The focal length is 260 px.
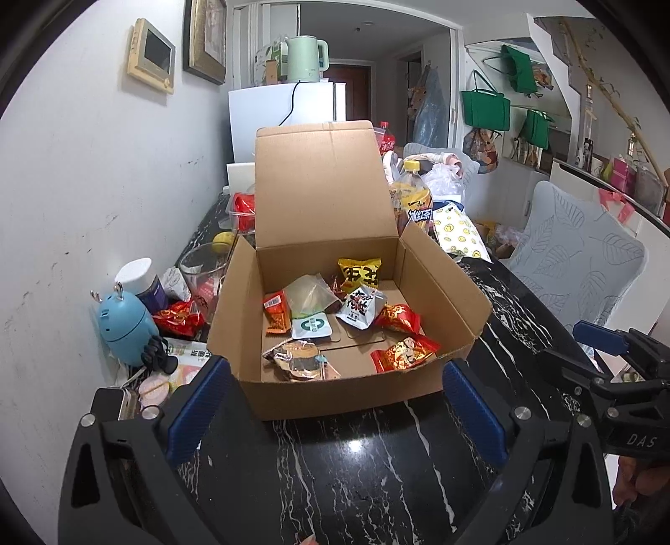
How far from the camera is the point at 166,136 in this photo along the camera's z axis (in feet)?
1.57

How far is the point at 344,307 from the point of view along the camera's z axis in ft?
1.26

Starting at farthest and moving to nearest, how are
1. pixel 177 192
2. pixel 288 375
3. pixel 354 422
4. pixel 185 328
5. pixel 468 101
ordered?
pixel 468 101, pixel 177 192, pixel 185 328, pixel 288 375, pixel 354 422

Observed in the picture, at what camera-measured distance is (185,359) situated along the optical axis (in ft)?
1.01

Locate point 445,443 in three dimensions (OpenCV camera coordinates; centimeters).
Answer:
(12.2, 17.4, 22.1)

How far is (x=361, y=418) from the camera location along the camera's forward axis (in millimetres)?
256

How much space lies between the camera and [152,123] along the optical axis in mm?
396

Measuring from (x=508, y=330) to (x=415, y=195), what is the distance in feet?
0.96

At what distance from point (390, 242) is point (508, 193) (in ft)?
7.48

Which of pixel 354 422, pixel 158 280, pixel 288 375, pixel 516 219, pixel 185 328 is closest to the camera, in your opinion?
pixel 354 422

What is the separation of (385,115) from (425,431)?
3748 mm

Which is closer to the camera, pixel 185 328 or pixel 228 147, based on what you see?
pixel 185 328

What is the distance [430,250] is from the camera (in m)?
0.33

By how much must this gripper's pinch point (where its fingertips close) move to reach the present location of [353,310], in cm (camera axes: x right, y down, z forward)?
(2.9, 0.2, 22.9)

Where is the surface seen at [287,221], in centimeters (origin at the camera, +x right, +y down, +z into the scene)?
(-7.2, -9.8, 39.3)

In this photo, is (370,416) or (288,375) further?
(288,375)

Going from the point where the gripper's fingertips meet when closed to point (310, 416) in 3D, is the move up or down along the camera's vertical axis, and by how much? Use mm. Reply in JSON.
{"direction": "down", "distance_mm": 109}

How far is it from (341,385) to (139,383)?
29.1 centimetres

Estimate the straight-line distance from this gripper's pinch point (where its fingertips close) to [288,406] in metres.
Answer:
0.14

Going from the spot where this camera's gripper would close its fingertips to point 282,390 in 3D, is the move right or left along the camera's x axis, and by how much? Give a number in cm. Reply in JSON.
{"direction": "left", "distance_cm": 4.5}

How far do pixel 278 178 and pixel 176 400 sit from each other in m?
0.40

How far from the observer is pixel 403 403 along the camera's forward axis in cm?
26.8

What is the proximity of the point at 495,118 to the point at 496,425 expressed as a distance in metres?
2.29

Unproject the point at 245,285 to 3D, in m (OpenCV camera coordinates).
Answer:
(-0.107, 0.003, 0.300)

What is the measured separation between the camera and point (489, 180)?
1.88 metres

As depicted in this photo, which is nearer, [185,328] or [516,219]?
[185,328]

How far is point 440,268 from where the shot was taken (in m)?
0.31
